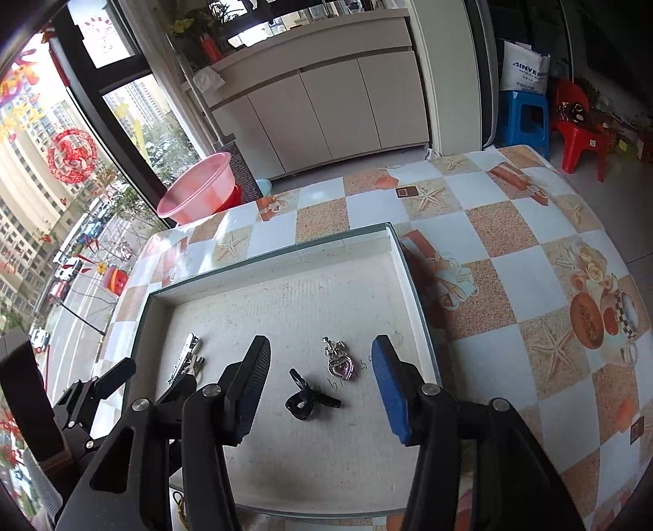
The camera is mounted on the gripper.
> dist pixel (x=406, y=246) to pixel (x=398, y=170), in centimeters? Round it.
~14 centimeters
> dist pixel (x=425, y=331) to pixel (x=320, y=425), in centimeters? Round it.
~10 centimeters
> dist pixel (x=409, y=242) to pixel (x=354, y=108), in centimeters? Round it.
~118 centimeters
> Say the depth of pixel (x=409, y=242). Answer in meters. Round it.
~0.23 meters
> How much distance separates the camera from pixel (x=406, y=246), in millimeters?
~227 millimeters
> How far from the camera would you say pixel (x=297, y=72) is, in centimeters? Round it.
~89 centimeters
